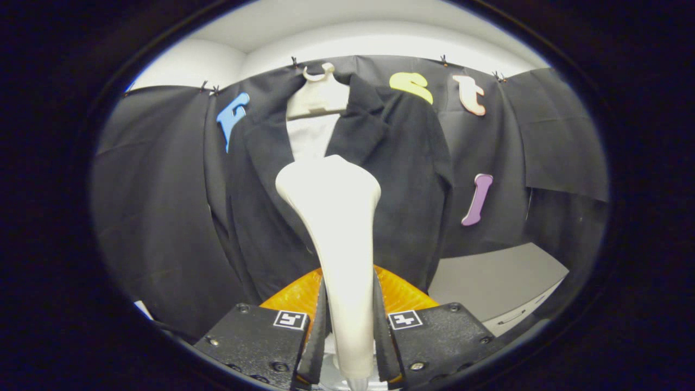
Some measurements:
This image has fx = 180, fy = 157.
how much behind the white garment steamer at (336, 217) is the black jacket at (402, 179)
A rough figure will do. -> about 0.12 m
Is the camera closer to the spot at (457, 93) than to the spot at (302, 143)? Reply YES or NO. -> NO
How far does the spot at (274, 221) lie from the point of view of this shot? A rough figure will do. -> about 0.27 m
